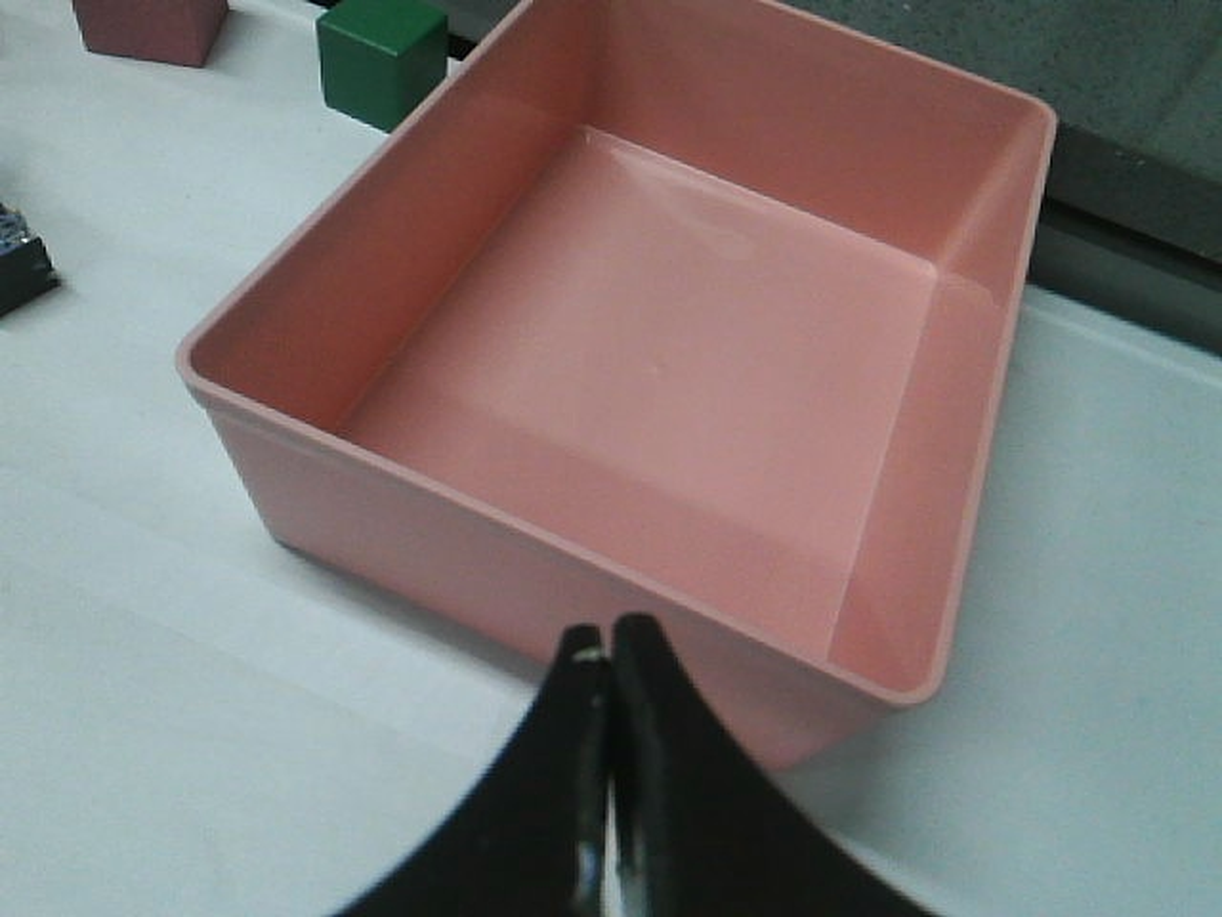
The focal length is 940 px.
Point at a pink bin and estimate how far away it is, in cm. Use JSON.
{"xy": [642, 335], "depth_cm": 44.7}
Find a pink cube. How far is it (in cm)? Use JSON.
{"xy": [149, 29], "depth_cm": 49.2}
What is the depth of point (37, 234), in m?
0.426
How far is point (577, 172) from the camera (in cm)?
50.8
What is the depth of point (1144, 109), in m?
0.462
